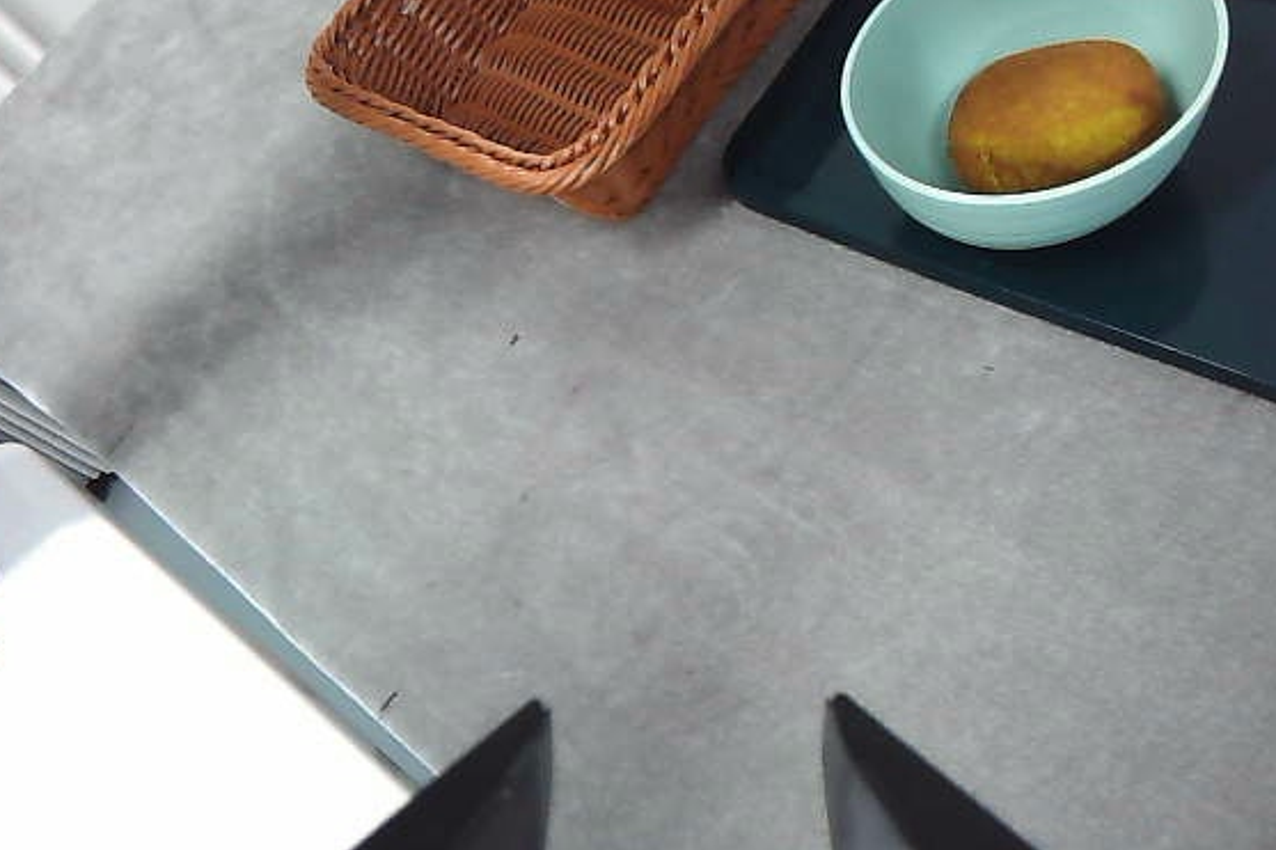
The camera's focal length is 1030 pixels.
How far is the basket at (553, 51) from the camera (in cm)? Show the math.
Actual span ≈ 19.5 cm
Opposite edges: (305, 77), (738, 77)
Apparent span = 738 - 305 = 433 px
Distance from the camera = focal length · actual span / apparent span = 1030 · 19.5 / 433 = 46.4 cm
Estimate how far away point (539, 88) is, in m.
0.494
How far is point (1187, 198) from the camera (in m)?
0.361
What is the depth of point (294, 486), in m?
0.452
